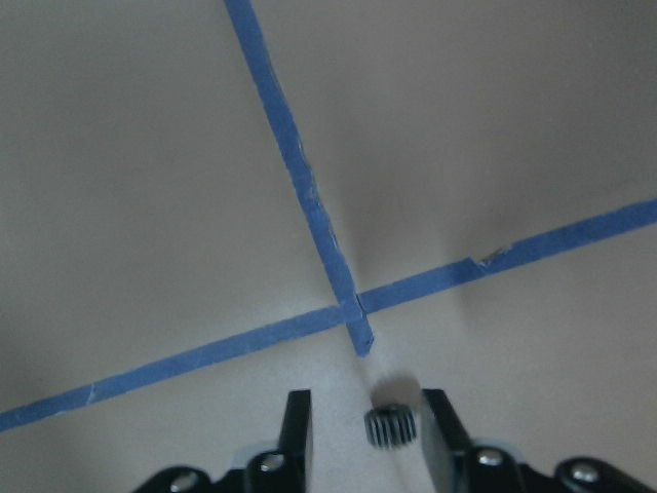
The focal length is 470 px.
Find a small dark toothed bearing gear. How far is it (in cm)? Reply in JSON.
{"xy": [388, 423], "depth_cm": 20.8}
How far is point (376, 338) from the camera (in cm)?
20.8
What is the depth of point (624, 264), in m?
0.19
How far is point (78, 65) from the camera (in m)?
0.20
